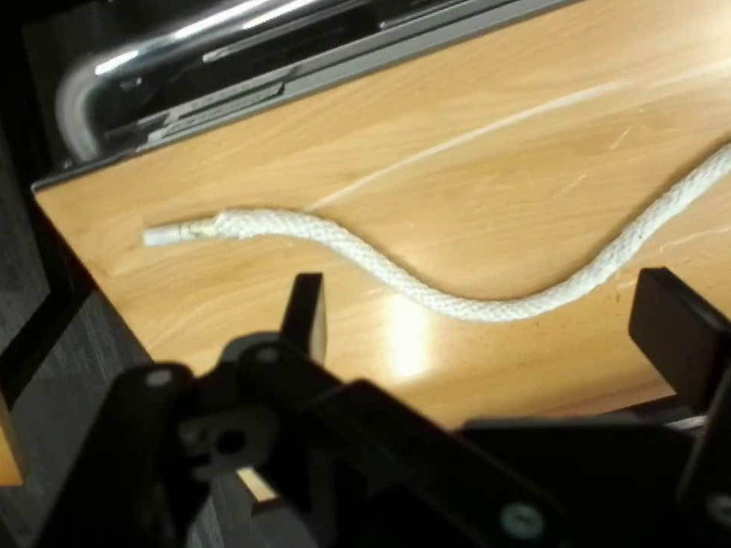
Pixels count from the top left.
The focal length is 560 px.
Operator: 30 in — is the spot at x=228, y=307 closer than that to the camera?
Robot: yes
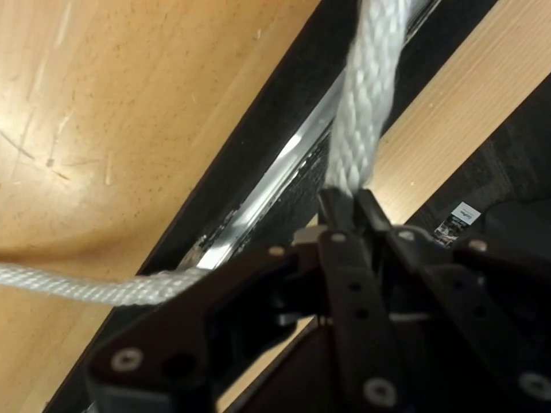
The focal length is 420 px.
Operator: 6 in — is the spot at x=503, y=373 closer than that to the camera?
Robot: yes
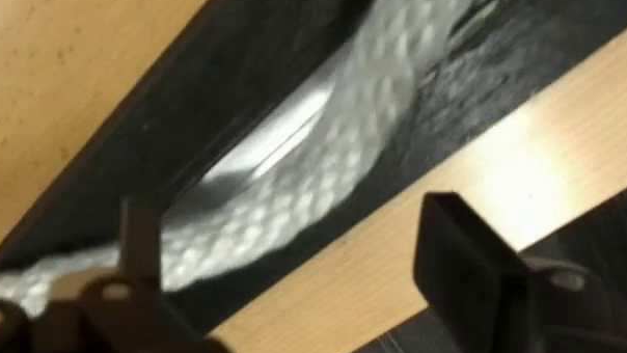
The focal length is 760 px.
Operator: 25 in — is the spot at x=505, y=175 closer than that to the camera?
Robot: yes
